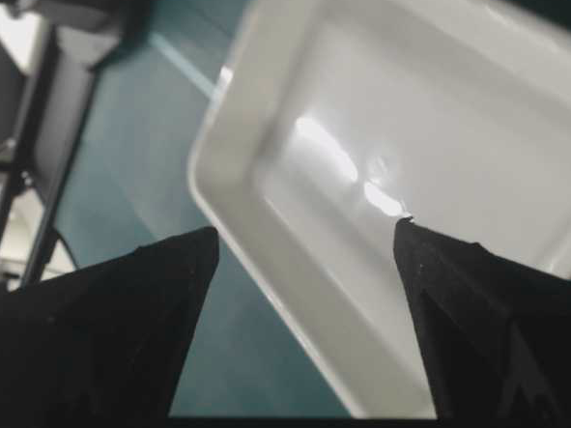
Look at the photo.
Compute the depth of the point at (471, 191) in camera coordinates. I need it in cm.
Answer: 33.8cm
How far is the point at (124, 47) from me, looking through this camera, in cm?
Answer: 64.8cm
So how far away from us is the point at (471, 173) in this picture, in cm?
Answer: 33.9cm
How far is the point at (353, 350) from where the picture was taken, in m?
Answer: 0.385m
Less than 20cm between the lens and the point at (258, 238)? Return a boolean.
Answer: false
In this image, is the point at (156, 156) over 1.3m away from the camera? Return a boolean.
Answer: false
